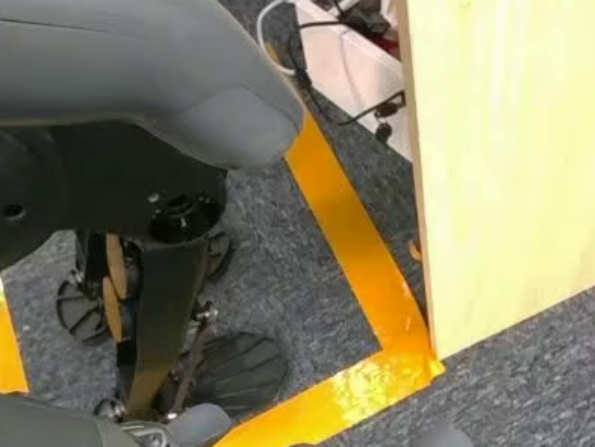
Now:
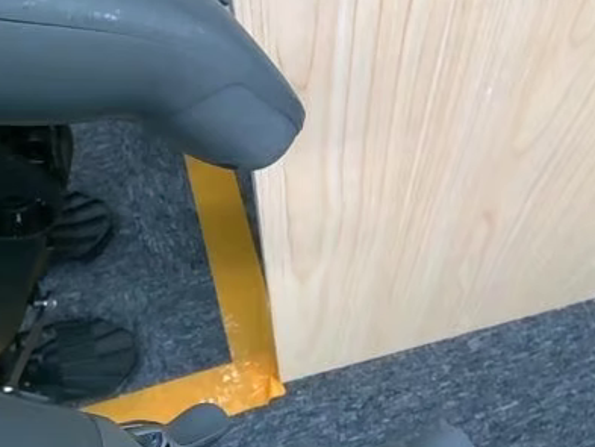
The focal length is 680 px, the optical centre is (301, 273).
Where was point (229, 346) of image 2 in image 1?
[376, 334]
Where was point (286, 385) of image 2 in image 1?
[445, 362]
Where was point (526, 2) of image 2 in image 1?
out of view
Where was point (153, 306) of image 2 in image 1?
[290, 311]
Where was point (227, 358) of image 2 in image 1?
[377, 347]
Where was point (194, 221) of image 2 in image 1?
[310, 220]
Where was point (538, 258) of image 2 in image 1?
out of view
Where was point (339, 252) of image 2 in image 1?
[498, 190]
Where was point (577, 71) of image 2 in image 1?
out of view
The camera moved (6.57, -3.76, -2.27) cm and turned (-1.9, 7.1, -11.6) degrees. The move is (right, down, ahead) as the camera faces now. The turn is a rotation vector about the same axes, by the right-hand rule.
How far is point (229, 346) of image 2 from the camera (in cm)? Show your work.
In image 1: (376, 334)
Lens distortion: small
Corrected for the turn = (376, 334) rotated by (1.9, -7.1, 11.6) degrees = (281, 316)
Disparity in x = 281 − 229 = 52 px
Pixels from centre = 281 − 301 = -20 px
Depth = (focal length × move right − pixels from centre × move ahead) / disparity = (680 × 6.57 − (-20) × (-2.27)) / 52 = (4467.6 − 45.4) / 52 = 4422.2 / 52 = 85.0 cm
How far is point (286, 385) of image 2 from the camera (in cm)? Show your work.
In image 1: (445, 362)
Lens distortion: small
Corrected for the turn = (445, 362) rotated by (1.9, -7.1, 11.6) degrees = (341, 356)
Disparity in x = 341 − 286 = 55 px
Pixels from centre = 341 − 301 = 40 px
Depth = (focal length × move right − pixels from centre × move ahead) / disparity = (680 × 6.57 − 40 × (-2.27)) / 55 = (4467.6 − (-90.8)) / 55 = 4558.4 / 55 = 82.9 cm
